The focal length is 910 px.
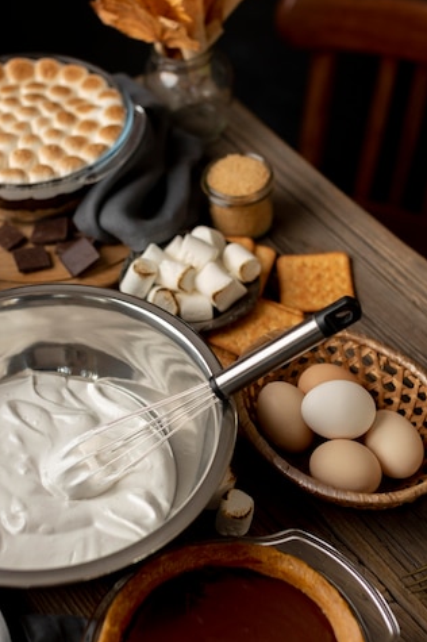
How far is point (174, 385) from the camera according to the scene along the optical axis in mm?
1016

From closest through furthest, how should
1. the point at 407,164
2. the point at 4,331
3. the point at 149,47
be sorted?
the point at 4,331, the point at 407,164, the point at 149,47

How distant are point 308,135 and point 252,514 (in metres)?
0.92

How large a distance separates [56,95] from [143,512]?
2.30 ft

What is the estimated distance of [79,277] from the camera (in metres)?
1.23

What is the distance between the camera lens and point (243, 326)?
1177 millimetres

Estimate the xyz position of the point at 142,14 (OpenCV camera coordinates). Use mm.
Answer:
(-97, -421, 1238)

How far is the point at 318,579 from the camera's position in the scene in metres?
0.84

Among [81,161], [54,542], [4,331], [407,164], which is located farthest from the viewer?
[407,164]

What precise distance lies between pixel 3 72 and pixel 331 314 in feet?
2.53

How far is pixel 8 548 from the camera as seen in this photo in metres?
0.88

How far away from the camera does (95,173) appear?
1.25 meters

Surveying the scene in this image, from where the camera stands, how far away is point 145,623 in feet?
2.72

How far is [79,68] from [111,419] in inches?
24.7

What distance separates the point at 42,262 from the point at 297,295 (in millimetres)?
348

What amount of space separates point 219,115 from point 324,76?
277 mm

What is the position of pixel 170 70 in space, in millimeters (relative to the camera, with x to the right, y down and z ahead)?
(-64, -374, 1354)

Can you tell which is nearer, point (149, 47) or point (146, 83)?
point (146, 83)

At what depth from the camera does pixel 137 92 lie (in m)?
1.40

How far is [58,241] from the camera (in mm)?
1275

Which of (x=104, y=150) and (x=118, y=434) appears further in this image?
(x=104, y=150)

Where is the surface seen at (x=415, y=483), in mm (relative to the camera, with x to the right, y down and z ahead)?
(215, 172, 980)

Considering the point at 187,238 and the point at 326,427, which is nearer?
the point at 326,427
